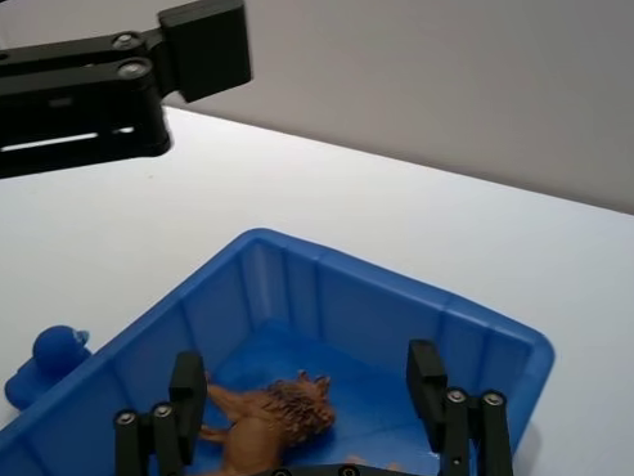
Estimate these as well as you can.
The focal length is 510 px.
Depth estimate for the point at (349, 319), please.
About 30 cm.
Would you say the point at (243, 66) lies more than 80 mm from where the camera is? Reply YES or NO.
YES.
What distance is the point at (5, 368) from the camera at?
About 34 cm.
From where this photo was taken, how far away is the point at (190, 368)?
About 15 cm.
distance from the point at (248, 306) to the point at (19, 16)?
About 70 cm.
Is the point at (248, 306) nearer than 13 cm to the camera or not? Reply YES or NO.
NO.
